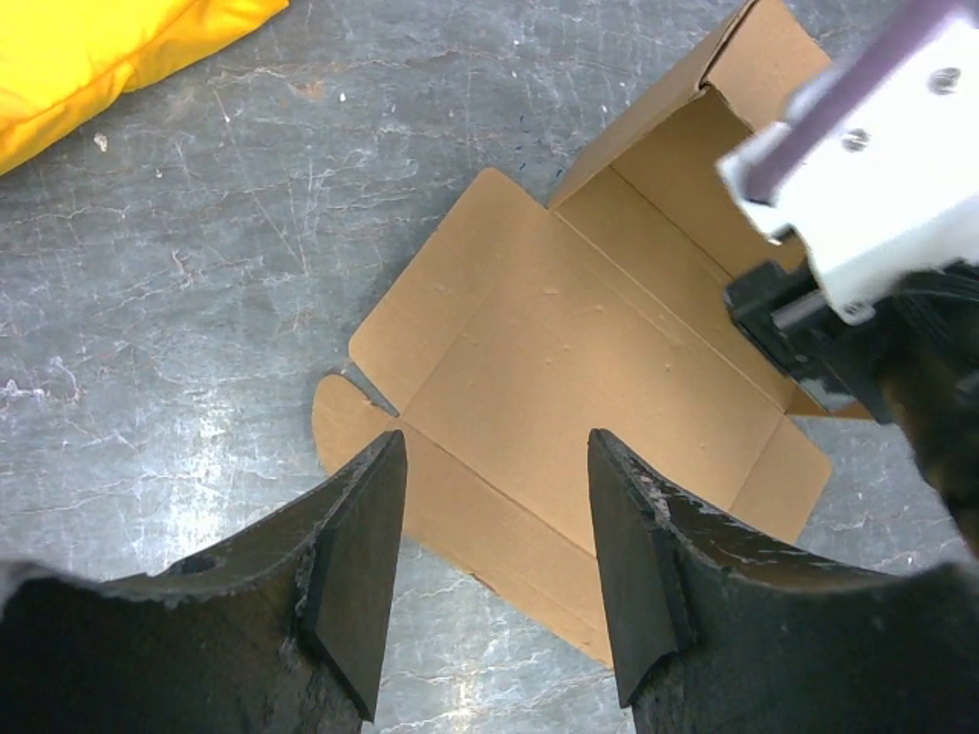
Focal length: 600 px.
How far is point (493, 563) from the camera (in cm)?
40.2
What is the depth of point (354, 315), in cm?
38.3
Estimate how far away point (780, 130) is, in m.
0.14
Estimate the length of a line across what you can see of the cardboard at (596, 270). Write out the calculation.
True span ≈ 31.8 cm
Opposite edges: (477, 178), (795, 425)
Apparent span = √((795 - 477)² + (425 - 178)²) = 403 px
